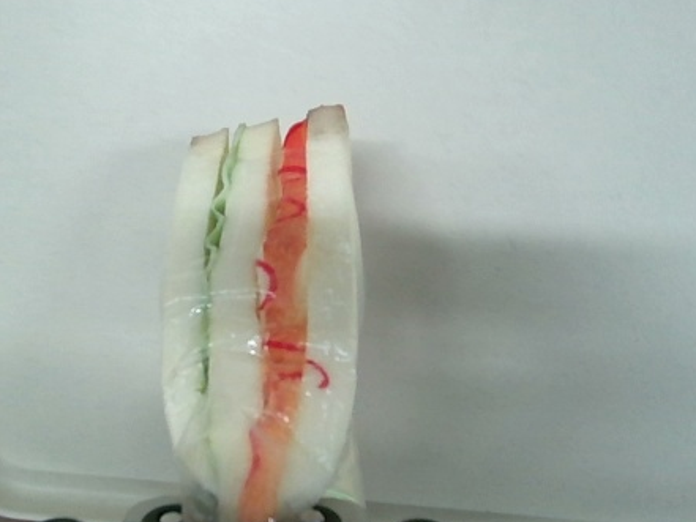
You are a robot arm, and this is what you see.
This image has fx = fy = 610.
<question>Check which of the surface at (93, 137) and the surface at (212, 478) is farther from the camera.</question>
<answer>The surface at (93, 137).</answer>
<question>I'm wondering how far the sandwich at (262, 361) is from the surface at (212, 478). Use cm.</question>
<answer>2.6 cm.</answer>
<question>So how far is the surface at (155, 186) from the surface at (93, 137), in cm?</question>
<answer>3.0 cm.</answer>
<question>For this image, determine the depth of the surface at (425, 402). Use cm.</question>
<answer>25.9 cm.</answer>
